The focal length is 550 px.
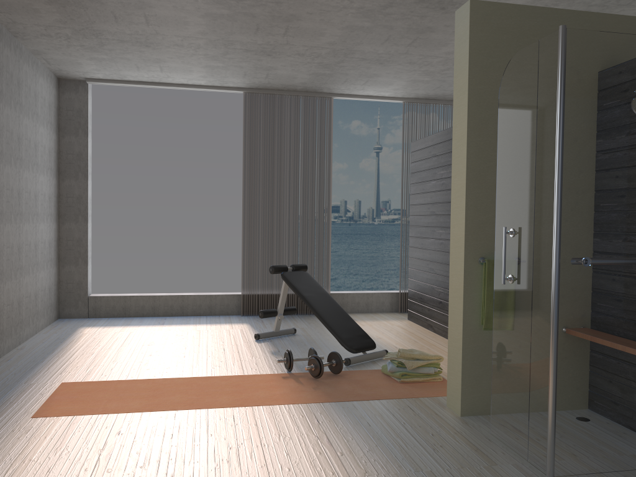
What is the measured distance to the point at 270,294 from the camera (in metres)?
6.81

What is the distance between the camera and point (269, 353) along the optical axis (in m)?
4.88

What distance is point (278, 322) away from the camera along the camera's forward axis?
218 inches

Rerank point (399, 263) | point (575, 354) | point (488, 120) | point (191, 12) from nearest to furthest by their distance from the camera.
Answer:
point (575, 354), point (488, 120), point (191, 12), point (399, 263)

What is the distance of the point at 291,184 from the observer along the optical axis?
22.4 feet

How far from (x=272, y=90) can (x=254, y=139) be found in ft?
2.07

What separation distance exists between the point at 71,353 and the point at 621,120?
4.48m

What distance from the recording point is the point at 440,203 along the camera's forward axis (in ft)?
19.0

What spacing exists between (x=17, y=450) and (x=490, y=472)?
2346 millimetres

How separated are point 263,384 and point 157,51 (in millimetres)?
3292

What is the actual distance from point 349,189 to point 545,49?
34555 millimetres

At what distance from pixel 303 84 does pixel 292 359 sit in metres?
3.49

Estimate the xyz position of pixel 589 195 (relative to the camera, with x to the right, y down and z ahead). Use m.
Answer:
(1.24, -0.19, 2.52)

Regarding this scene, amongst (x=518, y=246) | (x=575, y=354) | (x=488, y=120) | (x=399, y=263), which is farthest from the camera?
(x=399, y=263)

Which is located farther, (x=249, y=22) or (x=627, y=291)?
(x=249, y=22)

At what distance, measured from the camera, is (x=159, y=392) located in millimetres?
3730

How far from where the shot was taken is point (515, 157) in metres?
2.84

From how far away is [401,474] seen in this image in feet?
8.45

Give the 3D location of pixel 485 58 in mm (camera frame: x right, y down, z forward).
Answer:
(1007, -1081, 3312)

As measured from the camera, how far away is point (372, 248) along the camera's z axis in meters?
36.6

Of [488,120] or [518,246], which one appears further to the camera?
[488,120]

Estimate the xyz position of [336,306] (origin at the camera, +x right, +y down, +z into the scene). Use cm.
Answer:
(17, 63, 507)

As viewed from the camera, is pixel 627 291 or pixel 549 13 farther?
pixel 549 13
